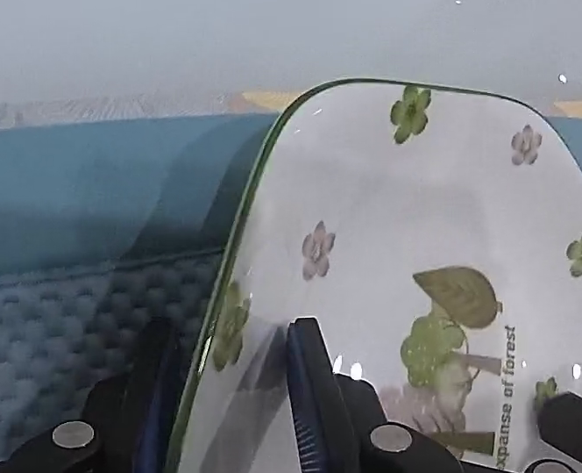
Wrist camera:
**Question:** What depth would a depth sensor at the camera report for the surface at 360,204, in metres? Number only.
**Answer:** 0.143

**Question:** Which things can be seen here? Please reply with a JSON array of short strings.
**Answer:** ["white item with green rim and plant pattern", "black gripper fingers", "blue textured surface", "pale grey background"]

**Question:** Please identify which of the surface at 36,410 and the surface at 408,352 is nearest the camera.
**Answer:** surface at 36,410

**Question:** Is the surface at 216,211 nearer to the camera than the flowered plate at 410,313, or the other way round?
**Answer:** surface at 216,211

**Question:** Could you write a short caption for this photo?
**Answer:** Black gripper fingers reach over a white, leaf-and-flower-patterned item with a green rim.

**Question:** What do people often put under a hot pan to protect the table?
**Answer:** A trivet.

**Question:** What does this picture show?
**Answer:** A close-up of a glossy white item with rounded corners, a green edge and a printed tree, leaf and flower design, with dark gripper parts in front and a blue textured surface beside it.

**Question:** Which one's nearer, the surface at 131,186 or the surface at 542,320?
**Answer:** surface at 131,186

